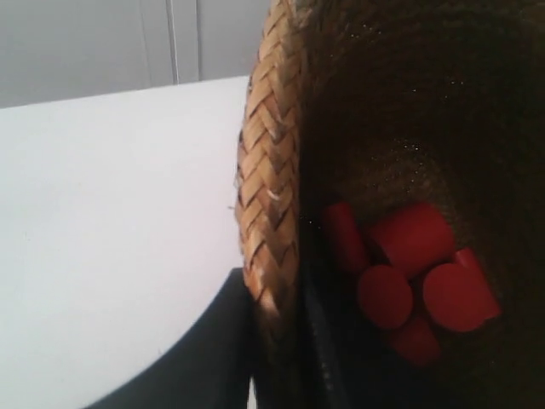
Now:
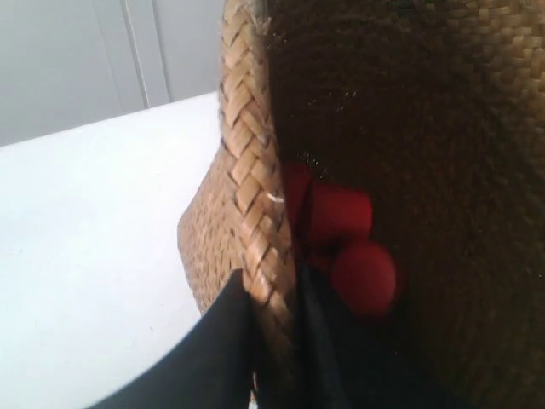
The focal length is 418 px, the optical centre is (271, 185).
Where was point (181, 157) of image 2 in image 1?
[207, 144]
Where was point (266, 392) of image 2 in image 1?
on the gripper
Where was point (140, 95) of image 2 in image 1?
[170, 68]
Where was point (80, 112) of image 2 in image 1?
[103, 78]
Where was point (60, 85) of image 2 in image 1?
[85, 47]
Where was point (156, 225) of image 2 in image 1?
[171, 220]
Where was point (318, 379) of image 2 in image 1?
on the gripper
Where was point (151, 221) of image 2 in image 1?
[166, 214]
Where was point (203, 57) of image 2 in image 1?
[243, 35]
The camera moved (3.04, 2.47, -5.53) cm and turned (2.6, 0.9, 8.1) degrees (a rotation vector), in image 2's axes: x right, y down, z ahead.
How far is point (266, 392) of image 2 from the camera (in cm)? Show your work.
Same point in image 1: it moves with the camera, so can't triangulate
Estimated depth ≈ 8.6 cm
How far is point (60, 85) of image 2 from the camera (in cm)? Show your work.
Same point in image 1: (85, 47)
Lens distortion: small
Without the rotation = (85, 47) rotated by (-2.6, -0.9, -8.1) degrees = (63, 94)
Shift in y = 94 - 85 = 9 px, too small to triangulate
Estimated depth ≈ 56.9 cm
